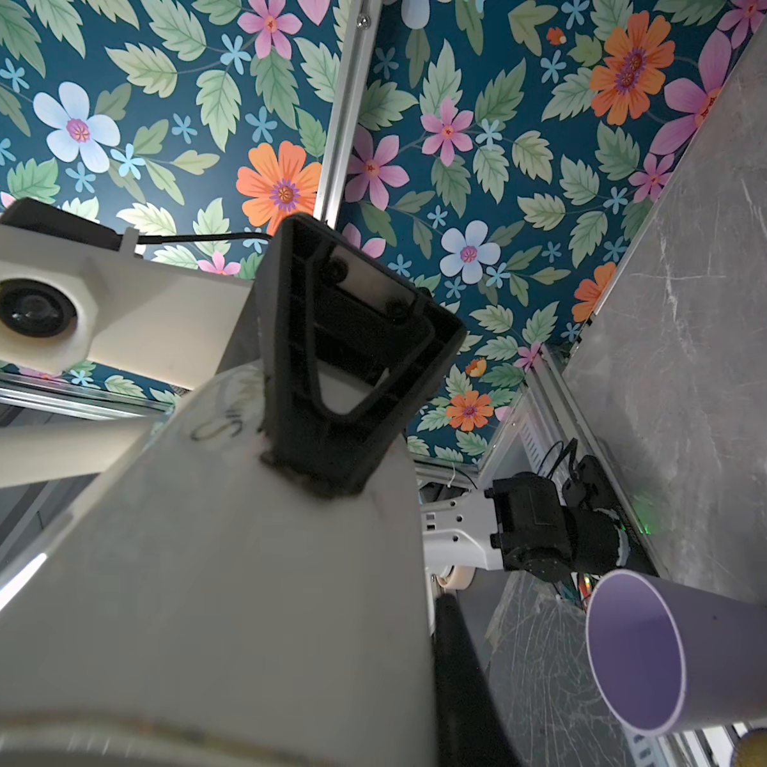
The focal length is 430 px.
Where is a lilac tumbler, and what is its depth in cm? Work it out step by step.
Pixel: (698, 659)
Opposite edges: (681, 730), (719, 595)
Span in the image = √((719 - 681)² + (730 - 595)²) = 140 px
True span ≈ 8.3 cm
Distance from the camera = focal length · true span / span in the image = 430 · 8.3 / 140 = 25.5 cm
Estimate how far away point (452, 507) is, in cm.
44.4
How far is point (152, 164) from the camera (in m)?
0.53
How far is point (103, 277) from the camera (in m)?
0.15
